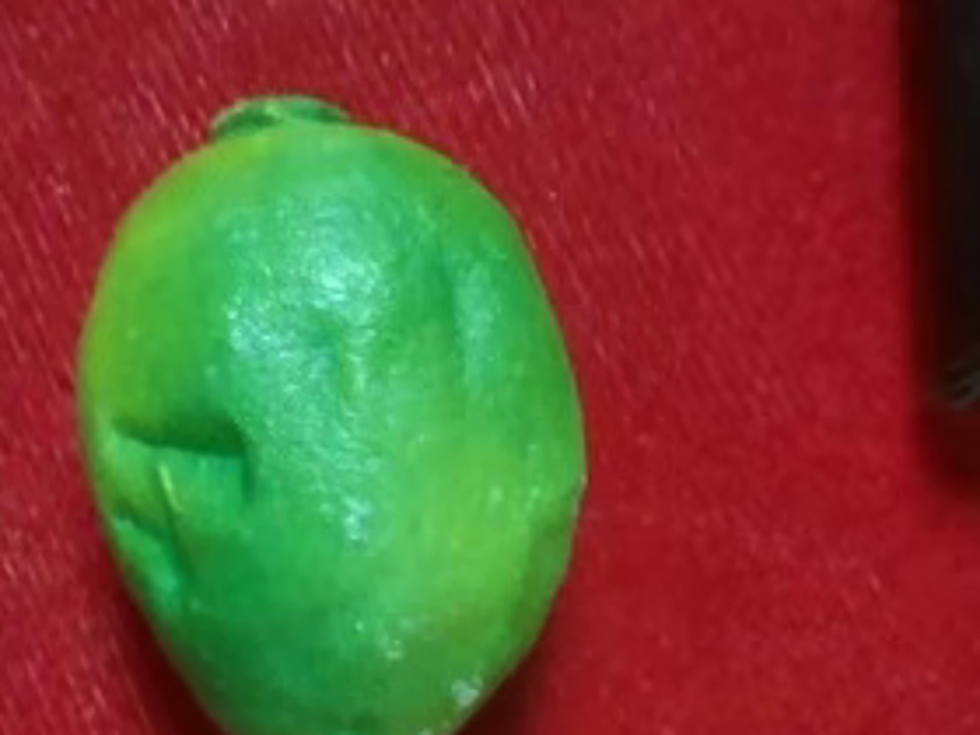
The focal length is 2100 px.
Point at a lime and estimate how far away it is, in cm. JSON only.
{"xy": [337, 439], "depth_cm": 23.9}
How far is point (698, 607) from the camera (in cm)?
30.5
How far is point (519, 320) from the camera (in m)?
0.253
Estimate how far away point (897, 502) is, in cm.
30.8
